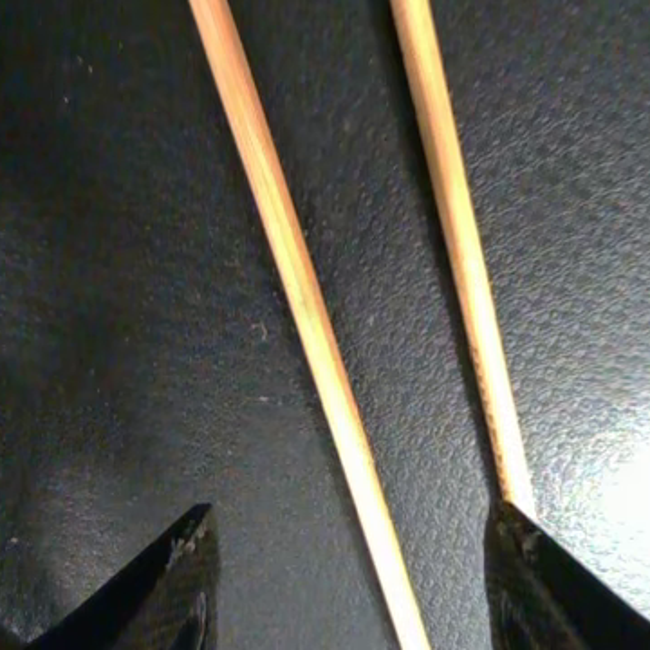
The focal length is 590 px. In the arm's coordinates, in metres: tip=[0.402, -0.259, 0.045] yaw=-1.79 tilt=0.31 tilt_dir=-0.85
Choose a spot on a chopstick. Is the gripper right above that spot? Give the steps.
Chopstick: pixel (221, 35)
Going straight down, the gripper lands at: (315, 423)
Gap right in the image ≈ -0.019 m
Gap up in the image ≈ 0.086 m
Image right, in the arm's axes = (cos(yaw), sin(yaw)) = (cos(-1.79), sin(-1.79)) = (-0.217, -0.976)
Image up, in the arm's axes = (-sin(yaw), cos(yaw)) = (0.976, -0.217)
Move = gap right · image right + gap up · image up = -0.019 · (-0.217, -0.976) + 0.086 · (0.976, -0.217) = (0.088, 0.000) m
New position = tip + move = (0.402, -0.259) + (0.088, 0.000) = (0.490, -0.259) m
Distance to move = √(0.088² + 0.000²) = 0.088 m
Lined up (within 0.02 m)? 0.088 ≥ 0.02, so no
